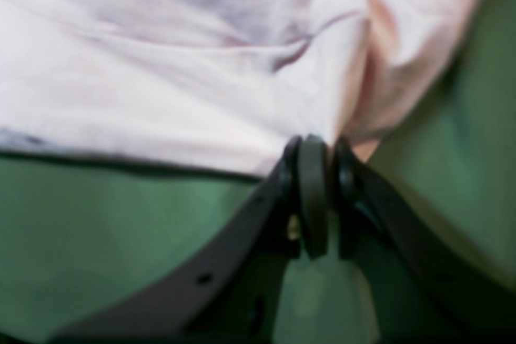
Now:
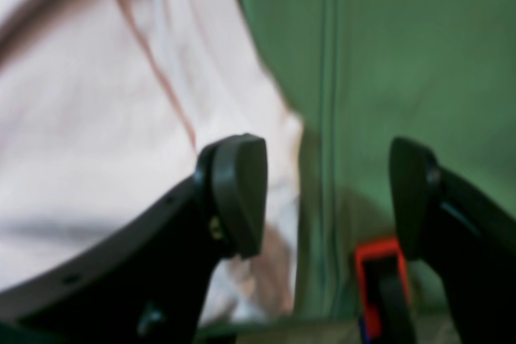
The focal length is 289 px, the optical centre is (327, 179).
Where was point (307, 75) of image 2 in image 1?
[515, 60]
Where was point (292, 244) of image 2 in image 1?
hidden
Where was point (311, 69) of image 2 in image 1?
out of view
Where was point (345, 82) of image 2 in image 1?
out of view
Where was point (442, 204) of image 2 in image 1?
on the gripper
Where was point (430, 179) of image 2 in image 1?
on the gripper
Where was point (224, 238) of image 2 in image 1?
on the gripper
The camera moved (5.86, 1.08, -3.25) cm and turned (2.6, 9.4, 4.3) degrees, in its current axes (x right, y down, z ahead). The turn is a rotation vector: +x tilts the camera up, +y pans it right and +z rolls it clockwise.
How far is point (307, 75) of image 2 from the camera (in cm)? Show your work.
In image 1: (515, 60)
Lens distortion: small
Without the rotation = (515, 60) rotated by (-2.6, -9.4, -4.3) degrees = (443, 73)
Parallax in x = 443 - 307 = 136 px
Pixels from centre = 443 - 327 = 116 px
Depth = (focal length × move right - pixels from centre × move ahead) / parallax = (289 × 5.86 - 116 × (-3.25)) / 136 = (1693.54 - (-377)) / 136 = 2070.54 / 136 = 15.2 cm
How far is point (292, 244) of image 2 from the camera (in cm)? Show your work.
In image 1: hidden, so can't triangulate
Depth by eye ≈ 15.7 cm
